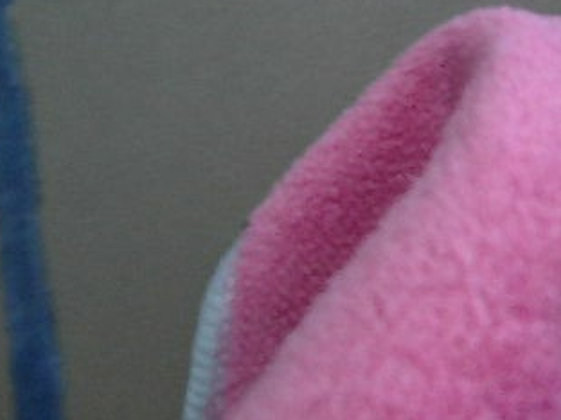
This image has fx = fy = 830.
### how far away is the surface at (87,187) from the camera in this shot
approx. 159mm

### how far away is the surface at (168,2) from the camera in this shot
approx. 155mm

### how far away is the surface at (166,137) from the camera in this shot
approx. 156mm

